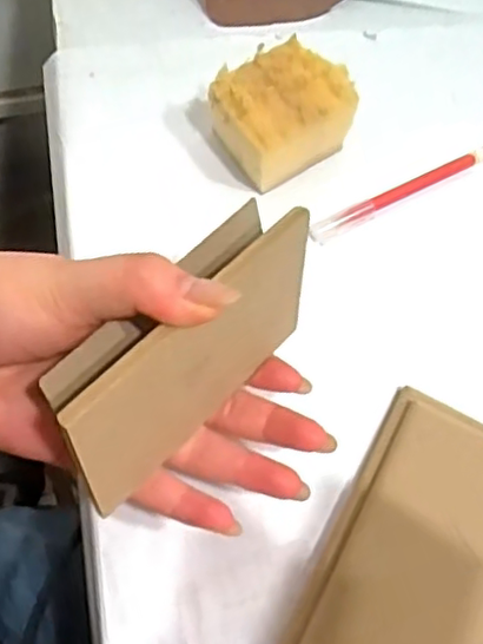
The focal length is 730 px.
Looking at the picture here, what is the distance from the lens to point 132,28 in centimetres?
46.6

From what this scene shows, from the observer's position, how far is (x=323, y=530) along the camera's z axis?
1.109 feet

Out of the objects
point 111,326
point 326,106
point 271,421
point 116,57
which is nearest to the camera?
point 111,326

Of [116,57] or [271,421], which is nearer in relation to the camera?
[271,421]

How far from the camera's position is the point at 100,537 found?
1.100ft

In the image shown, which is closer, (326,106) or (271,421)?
(271,421)

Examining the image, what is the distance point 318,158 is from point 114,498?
0.227m

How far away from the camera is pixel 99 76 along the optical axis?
44.5 cm

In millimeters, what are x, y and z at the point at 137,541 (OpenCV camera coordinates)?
(-48, 100, 337)

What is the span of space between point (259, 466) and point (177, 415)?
4.0cm

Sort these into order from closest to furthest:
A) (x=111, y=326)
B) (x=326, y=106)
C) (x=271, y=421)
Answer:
(x=111, y=326) < (x=271, y=421) < (x=326, y=106)

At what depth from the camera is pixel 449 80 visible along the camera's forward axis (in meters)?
0.441

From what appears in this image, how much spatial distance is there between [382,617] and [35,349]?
0.175m

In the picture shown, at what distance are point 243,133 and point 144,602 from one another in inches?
9.30

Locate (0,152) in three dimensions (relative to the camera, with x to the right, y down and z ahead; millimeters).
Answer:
(-298, -209, 890)

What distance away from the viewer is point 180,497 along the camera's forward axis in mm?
292

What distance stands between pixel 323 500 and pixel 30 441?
137 millimetres

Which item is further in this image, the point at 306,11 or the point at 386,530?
the point at 306,11

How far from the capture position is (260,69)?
39.7cm

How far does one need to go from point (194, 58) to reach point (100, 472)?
0.946 ft

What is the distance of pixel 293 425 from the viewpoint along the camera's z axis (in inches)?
12.10

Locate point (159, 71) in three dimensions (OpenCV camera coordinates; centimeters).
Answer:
(-5.1, -15.6, 45.1)

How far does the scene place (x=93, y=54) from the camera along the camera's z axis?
450 mm
